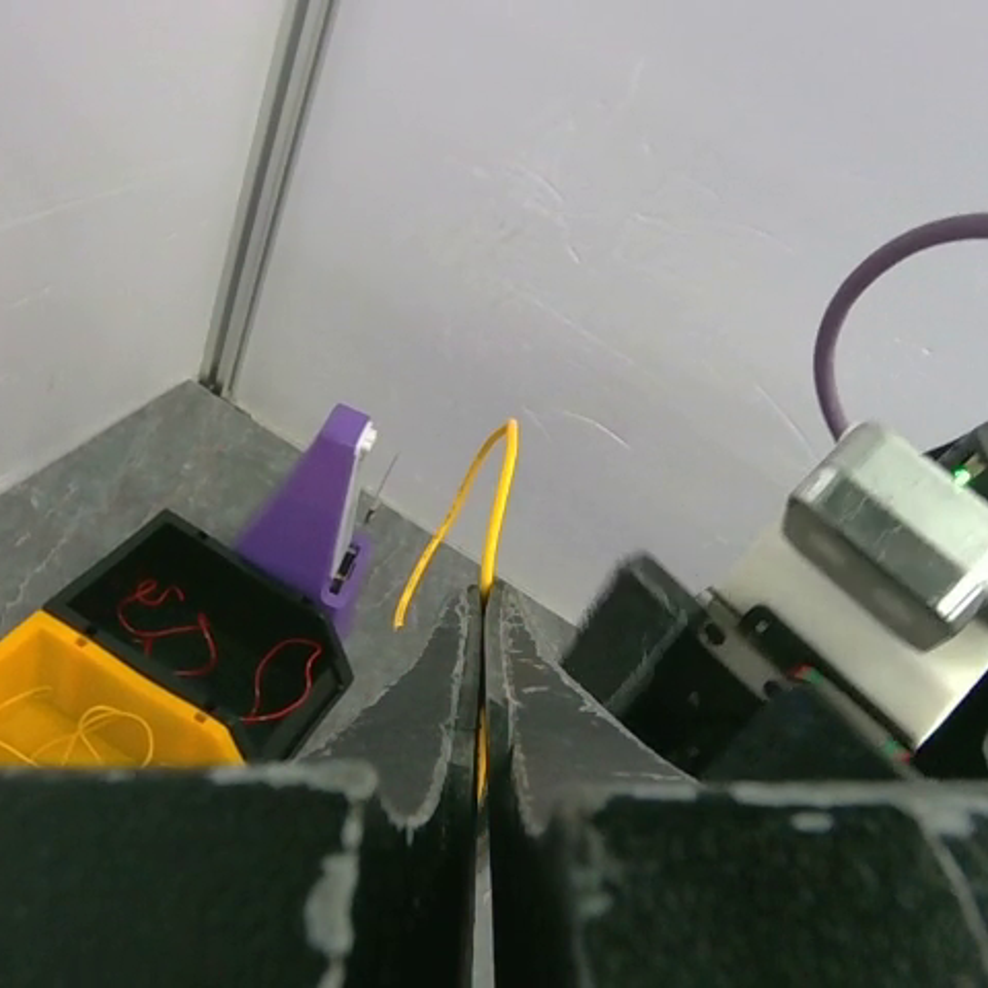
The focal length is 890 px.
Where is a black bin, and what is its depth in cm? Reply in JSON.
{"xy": [175, 606], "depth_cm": 67.1}
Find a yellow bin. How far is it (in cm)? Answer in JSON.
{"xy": [48, 704], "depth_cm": 58.3}
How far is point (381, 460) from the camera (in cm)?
89.4
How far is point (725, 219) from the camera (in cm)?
65.5
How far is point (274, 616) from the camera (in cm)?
64.9
